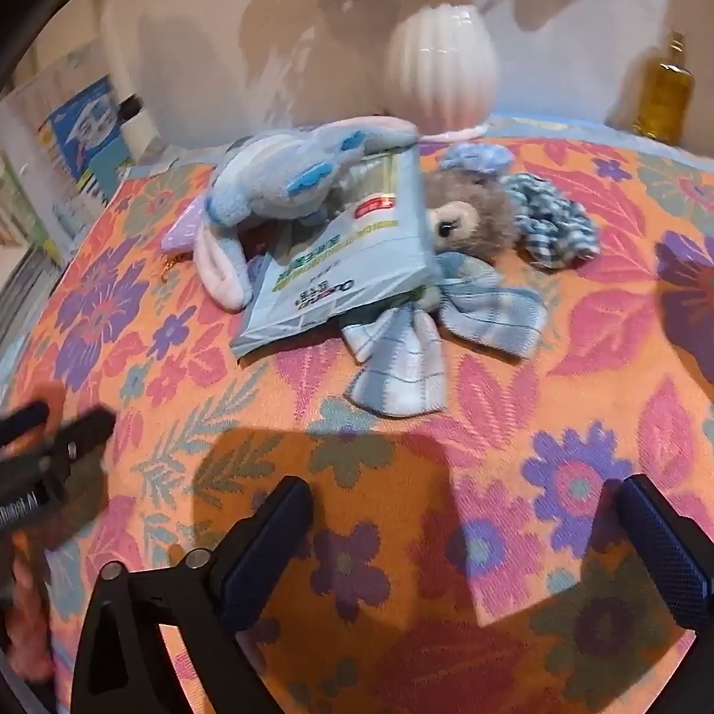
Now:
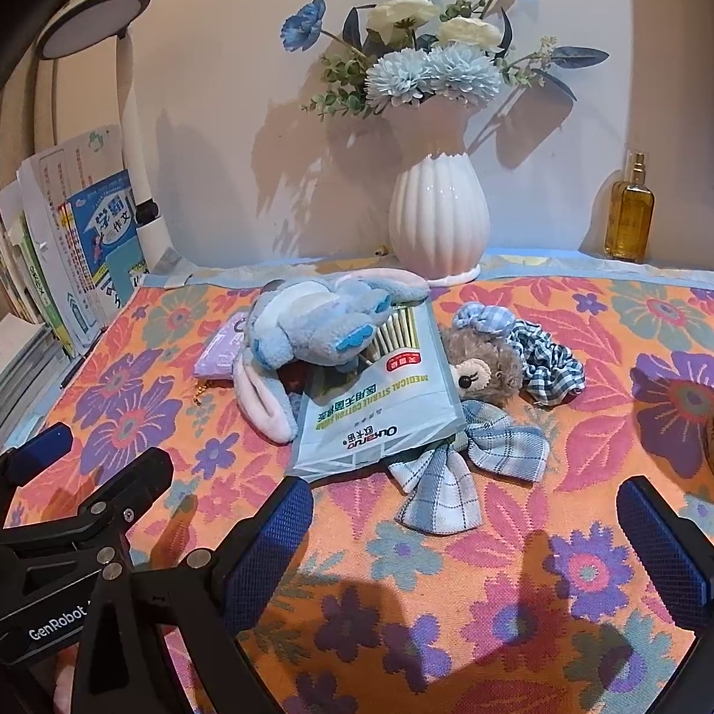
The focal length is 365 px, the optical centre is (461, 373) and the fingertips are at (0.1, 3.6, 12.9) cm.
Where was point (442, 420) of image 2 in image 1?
[407, 270]
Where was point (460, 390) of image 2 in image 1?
[439, 239]
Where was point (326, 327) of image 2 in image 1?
[280, 169]
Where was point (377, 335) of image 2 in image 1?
[352, 183]
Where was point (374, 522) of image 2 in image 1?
[319, 398]
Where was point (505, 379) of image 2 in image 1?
[495, 226]
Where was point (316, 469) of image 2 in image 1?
[261, 335]
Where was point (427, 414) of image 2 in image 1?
[391, 263]
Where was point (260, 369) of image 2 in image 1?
[216, 230]
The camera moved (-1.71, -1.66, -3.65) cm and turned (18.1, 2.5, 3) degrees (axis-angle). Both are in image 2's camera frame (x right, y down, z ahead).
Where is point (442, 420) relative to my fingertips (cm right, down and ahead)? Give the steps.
Match in image 1: (407, 270)
Lens distortion: small
Without the rotation = (407, 270) rotated by (-18.1, -2.5, -3) degrees = (391, 391)
Parallax in x = 391 - 442 = -51 px
Pixels from centre = 391 - 461 = -70 px
Depth = (focal length * move right - pixels from centre * move ahead) / parallax = (365 * (-1.71) - (-70) * (-3.65)) / (-51) = (-624.15 - 255.5) / (-51) = -879.65 / (-51) = 17.2 cm
Right of the camera = (x - centre x) * depth / focal length = (442 - 461) * 17.2 / 365 = -0.9 cm
Down from the camera = (y - centre y) * depth / focal length = (420 - 373) * 17.2 / 365 = 2.2 cm
Offset = (right, down, depth) - fingertips = (-0.9, 2.2, 17.2) - (0.1, 3.6, 12.9) = (-1.0, -1.4, 4.3) cm
Would closing now pinch that exact spot? no
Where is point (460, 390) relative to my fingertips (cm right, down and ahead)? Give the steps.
Match in image 1: (439, 239)
Lens distortion: small
Without the rotation = (439, 239) rotated by (-18.1, -2.5, -3) degrees = (421, 361)
Parallax in x = 421 - 460 = -39 px
Pixels from centre = 421 - 461 = -40 px
Depth = (focal length * move right - pixels from centre * move ahead) / parallax = (365 * (-1.71) - (-40) * (-3.65)) / (-39) = (-624.15 - 146) / (-39) = -770.15 / (-39) = 19.7 cm
Right of the camera = (x - centre x) * depth / focal length = (460 - 461) * 19.7 / 365 = -0.1 cm
Down from the camera = (y - centre y) * depth / focal length = (390 - 373) * 19.7 / 365 = 0.9 cm
Offset = (right, down, depth) - fingertips = (-0.1, 0.9, 19.7) - (0.1, 3.6, 12.9) = (-0.2, -2.7, 6.8) cm
Would closing now pinch that exact spot? no
